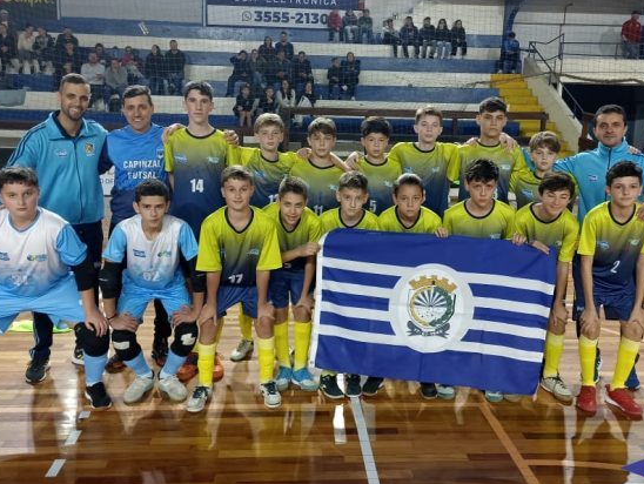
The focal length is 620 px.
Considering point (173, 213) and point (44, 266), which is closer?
point (44, 266)

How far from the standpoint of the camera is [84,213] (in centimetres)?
404

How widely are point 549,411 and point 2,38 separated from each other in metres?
14.6

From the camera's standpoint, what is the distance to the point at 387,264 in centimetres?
360

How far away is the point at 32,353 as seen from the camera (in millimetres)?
4063

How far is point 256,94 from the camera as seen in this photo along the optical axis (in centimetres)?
1333

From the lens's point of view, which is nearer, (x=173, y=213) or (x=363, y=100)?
(x=173, y=213)

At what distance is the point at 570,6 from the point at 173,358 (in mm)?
16279

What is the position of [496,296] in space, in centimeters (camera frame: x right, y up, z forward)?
(99, -31, 352)

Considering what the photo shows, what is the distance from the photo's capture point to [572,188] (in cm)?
353

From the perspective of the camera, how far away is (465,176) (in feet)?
12.7

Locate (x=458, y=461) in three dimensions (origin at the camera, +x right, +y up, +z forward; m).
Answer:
(0.68, -1.08, 3.12)

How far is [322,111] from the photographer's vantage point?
1241 cm

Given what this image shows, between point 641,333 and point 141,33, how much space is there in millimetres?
15173

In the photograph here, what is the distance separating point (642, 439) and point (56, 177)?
373 cm

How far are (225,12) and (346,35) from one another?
10.7 feet

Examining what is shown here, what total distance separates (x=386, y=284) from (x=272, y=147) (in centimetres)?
118

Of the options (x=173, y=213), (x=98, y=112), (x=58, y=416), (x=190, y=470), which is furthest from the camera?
(x=98, y=112)

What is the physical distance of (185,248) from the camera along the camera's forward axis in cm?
361

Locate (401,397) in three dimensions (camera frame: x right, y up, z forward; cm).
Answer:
(48, -94, 382)

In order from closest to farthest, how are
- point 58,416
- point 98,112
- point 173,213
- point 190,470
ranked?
1. point 190,470
2. point 58,416
3. point 173,213
4. point 98,112

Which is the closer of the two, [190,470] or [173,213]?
[190,470]

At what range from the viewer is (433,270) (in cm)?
356
